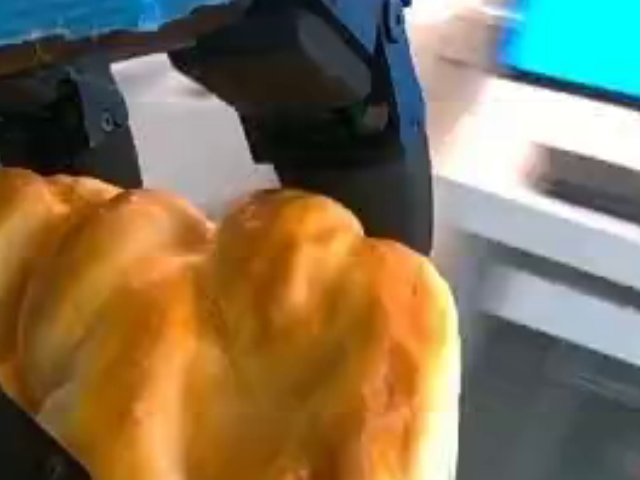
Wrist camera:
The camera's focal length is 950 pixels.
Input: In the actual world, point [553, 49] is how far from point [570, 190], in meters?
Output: 0.177 m.
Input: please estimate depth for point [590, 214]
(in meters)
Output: 1.080 m.
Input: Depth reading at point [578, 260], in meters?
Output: 1.047 m.
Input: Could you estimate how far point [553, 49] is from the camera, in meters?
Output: 1.167 m.
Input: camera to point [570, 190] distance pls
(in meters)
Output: 1.130 m.
